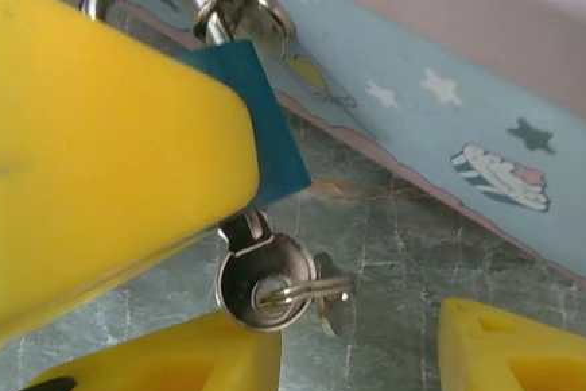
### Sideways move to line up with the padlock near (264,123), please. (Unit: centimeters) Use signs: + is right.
-1.4

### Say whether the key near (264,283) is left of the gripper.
yes

